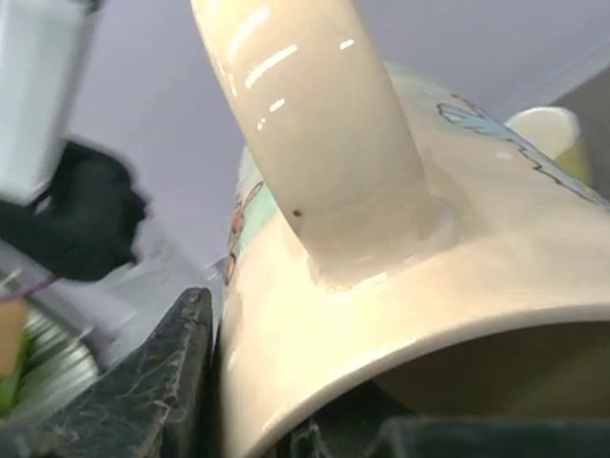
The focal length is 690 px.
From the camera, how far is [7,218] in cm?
48.4

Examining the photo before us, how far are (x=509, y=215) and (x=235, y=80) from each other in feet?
0.133

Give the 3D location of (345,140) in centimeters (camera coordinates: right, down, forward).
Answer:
(0.5, -1.0, 8.1)

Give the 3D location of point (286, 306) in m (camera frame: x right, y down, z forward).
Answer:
(-0.003, 0.011, 0.096)

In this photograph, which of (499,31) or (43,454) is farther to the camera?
(499,31)

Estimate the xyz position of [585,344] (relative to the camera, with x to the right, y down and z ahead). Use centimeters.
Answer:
(5.6, 2.3, 14.2)

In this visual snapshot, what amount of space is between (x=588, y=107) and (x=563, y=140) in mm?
199

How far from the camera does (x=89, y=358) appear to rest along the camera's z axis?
0.981 meters

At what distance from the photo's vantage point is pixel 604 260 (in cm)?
8.5

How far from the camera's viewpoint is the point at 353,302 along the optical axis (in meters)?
0.086

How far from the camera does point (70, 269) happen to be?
0.523 m

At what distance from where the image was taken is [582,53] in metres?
0.979

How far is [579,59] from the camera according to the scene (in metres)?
0.983

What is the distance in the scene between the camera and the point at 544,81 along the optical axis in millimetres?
990

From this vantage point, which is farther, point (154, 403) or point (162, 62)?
point (162, 62)

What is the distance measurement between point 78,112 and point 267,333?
2.546 ft

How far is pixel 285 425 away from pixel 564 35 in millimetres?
981

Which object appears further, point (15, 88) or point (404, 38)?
point (404, 38)

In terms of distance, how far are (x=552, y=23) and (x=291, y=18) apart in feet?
3.109

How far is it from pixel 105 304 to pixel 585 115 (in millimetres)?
683

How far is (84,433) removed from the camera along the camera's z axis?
74mm

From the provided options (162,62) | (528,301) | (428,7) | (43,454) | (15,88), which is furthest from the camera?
(428,7)

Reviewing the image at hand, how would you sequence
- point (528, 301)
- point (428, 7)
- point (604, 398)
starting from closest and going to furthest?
point (528, 301) < point (604, 398) < point (428, 7)
